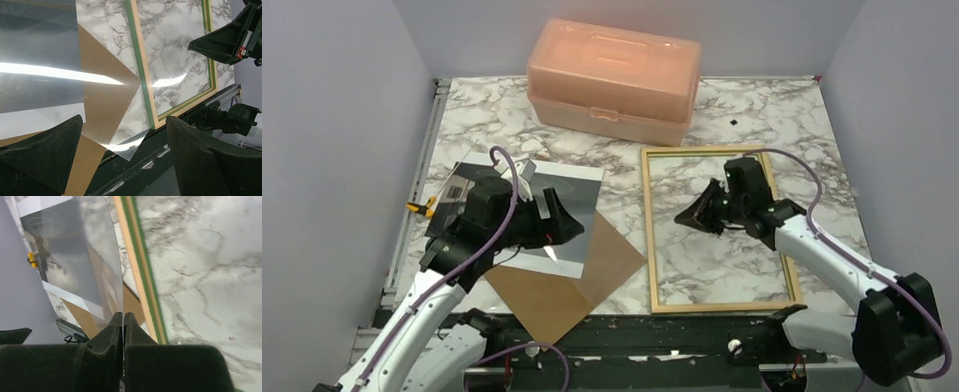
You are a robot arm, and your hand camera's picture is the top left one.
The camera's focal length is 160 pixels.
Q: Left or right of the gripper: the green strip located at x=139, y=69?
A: right
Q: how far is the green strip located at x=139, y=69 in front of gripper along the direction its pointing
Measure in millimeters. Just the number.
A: 211
